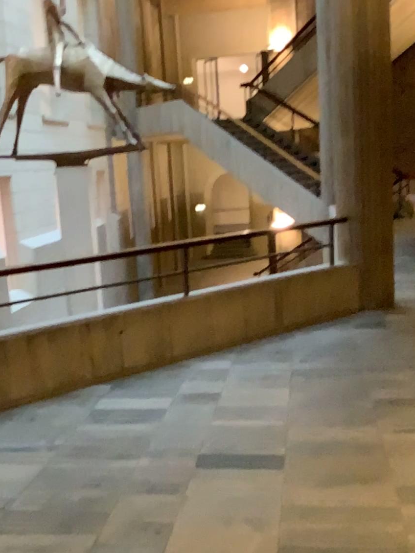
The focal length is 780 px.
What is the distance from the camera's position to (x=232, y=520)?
3321 millimetres

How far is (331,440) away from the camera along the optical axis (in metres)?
4.20

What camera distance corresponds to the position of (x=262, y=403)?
15.9 feet

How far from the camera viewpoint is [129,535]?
322cm

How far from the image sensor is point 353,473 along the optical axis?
12.3 ft

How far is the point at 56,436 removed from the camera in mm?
4470

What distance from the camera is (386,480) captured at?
144 inches

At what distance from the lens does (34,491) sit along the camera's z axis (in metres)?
3.70

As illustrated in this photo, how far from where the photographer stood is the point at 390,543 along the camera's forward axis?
3069 mm
